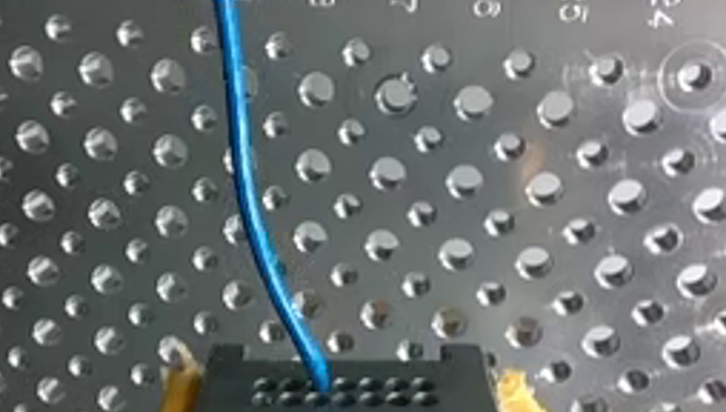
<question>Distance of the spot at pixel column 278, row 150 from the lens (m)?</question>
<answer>0.229 m</answer>
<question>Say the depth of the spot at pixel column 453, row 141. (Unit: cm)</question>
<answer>22.1 cm</answer>
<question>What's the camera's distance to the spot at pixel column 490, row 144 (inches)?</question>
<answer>8.7 in</answer>
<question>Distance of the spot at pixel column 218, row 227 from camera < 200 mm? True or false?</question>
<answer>false</answer>
